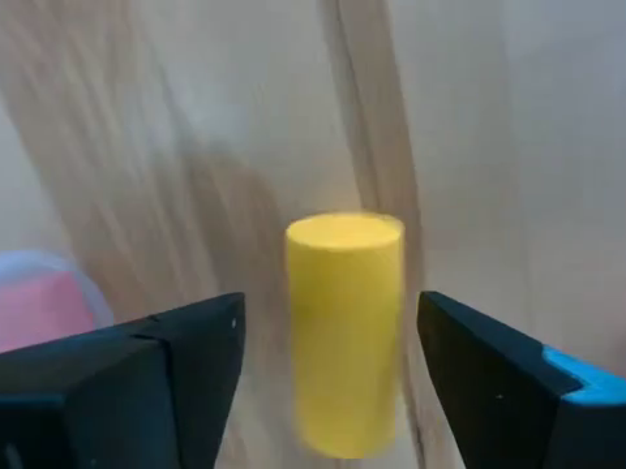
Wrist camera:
Question: I'm checking: the point at (266, 288) further than 21 cm from the camera? (Y/N)
Answer: N

Question: Camera-to-point at (493, 249) range?
Answer: 11.9 cm

Question: Determine whether the yellow cylinder at (344, 332) is positioned at a distance of less than 4 cm from the camera. (Y/N)
Answer: N

Question: what depth is the point at (291, 84) at
Answer: 10.7 cm

Question: How far into the scene is the point at (284, 218), counting from the camera?
Answer: 11.7 cm

Question: how far away is the point at (564, 383) from the camera in this shot
Answer: 6.2 cm

